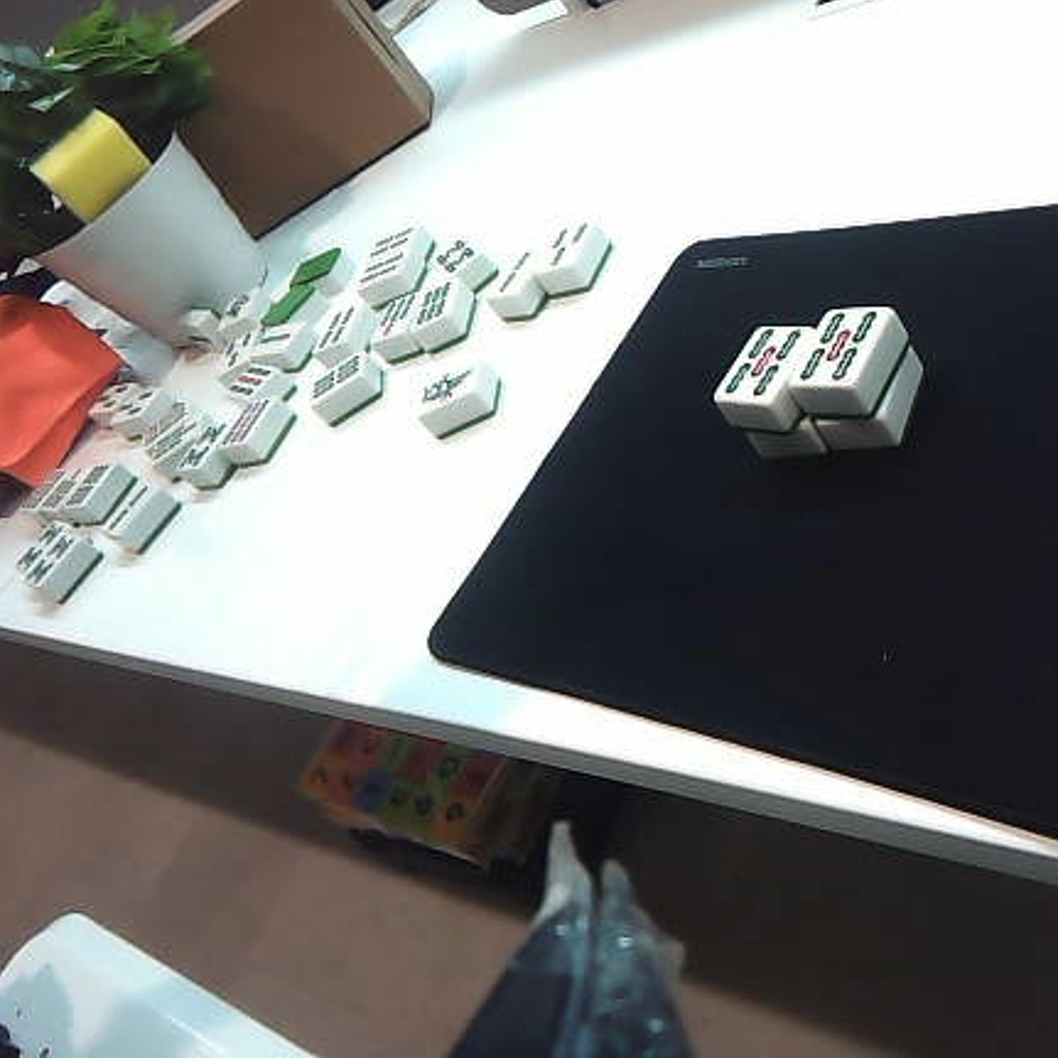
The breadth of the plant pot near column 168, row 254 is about 13.2 centimetres.
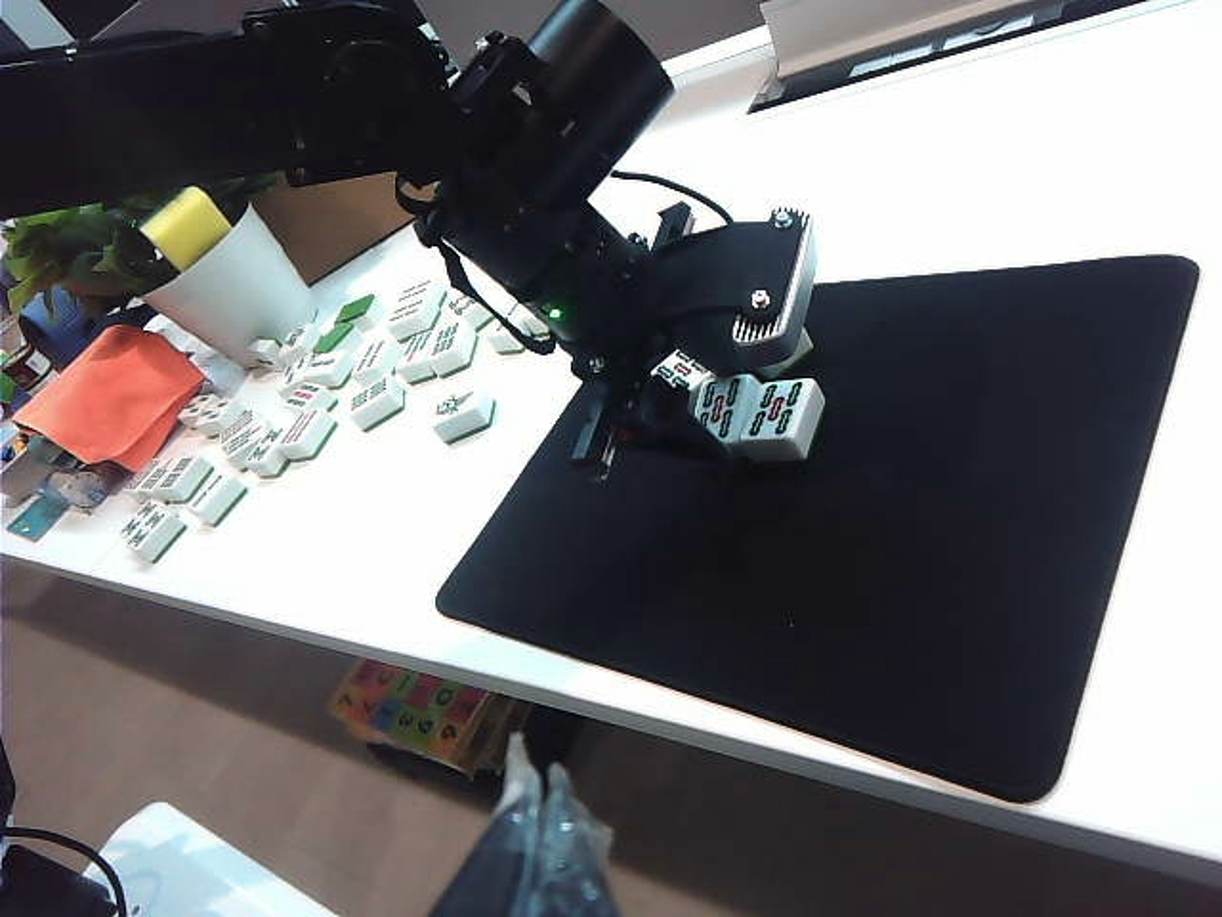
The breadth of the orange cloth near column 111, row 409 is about 16.2 centimetres.
